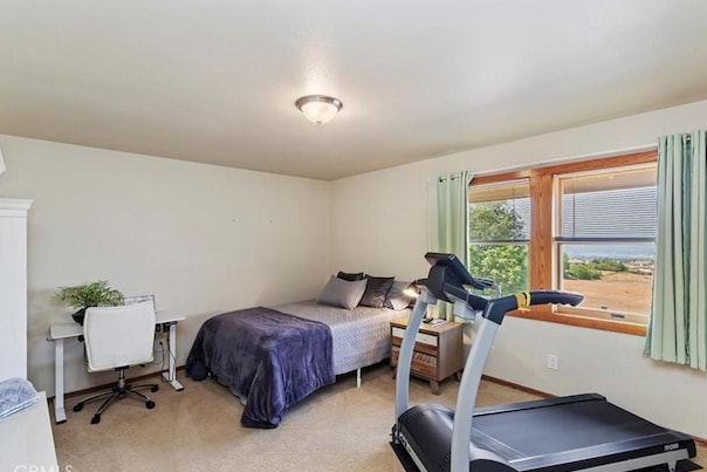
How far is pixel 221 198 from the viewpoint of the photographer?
14.4 ft

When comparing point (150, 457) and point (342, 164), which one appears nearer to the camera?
point (150, 457)

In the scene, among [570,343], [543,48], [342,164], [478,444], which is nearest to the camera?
[543,48]

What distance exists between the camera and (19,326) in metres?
2.05

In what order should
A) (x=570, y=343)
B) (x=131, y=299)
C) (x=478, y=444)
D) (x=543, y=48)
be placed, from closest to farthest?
(x=543, y=48) < (x=478, y=444) < (x=570, y=343) < (x=131, y=299)

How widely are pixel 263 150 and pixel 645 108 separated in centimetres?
321

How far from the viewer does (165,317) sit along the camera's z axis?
3569 mm

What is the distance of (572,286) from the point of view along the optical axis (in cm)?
320

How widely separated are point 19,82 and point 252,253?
9.34ft

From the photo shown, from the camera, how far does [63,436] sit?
2.67 meters

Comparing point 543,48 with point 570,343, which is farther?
point 570,343

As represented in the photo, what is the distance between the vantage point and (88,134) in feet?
10.2

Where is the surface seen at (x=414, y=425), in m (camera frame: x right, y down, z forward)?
(0.40, 1.22, 2.35)

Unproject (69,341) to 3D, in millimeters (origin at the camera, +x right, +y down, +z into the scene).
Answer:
(-2629, 974, 3381)

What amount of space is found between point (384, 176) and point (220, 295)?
8.26 ft

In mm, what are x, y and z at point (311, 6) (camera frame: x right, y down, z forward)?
(-167, -922, 1450)

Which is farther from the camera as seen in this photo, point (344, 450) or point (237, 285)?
point (237, 285)

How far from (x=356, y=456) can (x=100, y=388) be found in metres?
2.73

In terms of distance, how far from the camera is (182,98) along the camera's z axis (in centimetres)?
238

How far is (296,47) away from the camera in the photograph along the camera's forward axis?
5.75 ft

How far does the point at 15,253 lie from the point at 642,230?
165 inches

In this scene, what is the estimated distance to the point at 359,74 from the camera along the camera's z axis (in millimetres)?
2032

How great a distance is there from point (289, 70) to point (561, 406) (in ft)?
9.69
